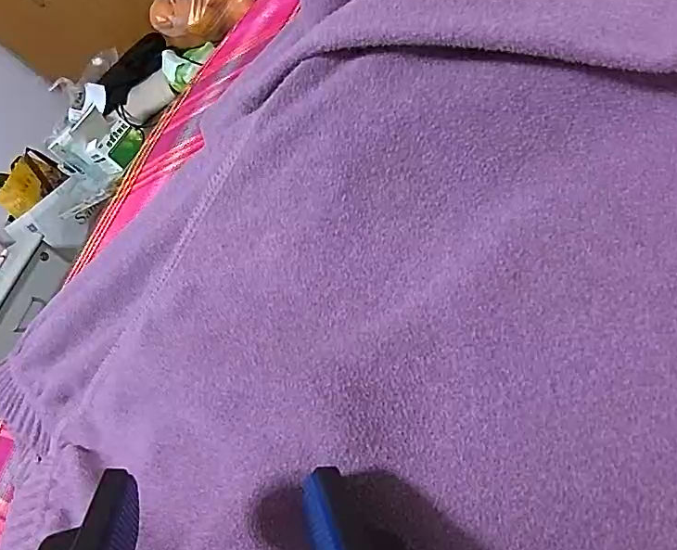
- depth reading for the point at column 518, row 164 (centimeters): 15
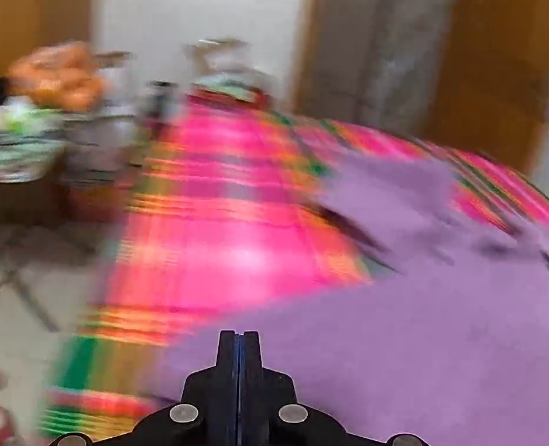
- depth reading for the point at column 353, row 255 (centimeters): 29
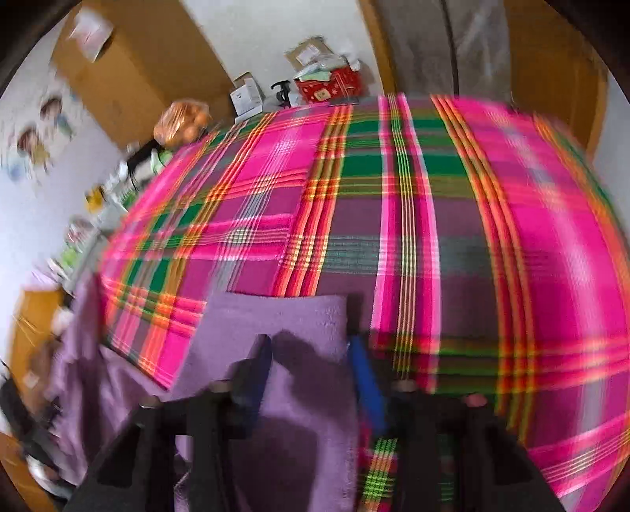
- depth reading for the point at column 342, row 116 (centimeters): 21
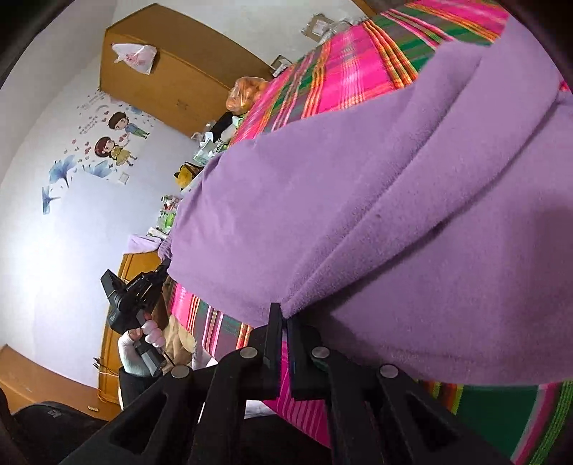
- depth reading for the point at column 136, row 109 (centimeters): 139
